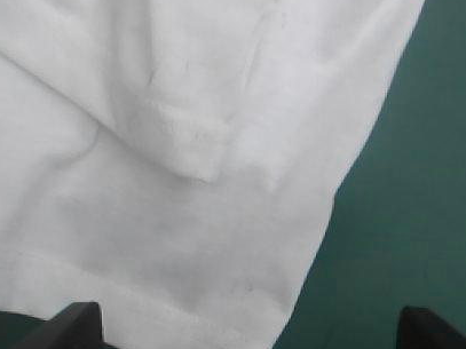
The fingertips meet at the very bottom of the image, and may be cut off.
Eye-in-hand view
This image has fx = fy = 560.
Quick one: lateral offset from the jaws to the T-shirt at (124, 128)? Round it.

Left by 4 centimeters

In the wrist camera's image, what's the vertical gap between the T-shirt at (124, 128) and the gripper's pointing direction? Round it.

Up by 3 centimeters

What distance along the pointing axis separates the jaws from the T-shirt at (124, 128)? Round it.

8 centimeters

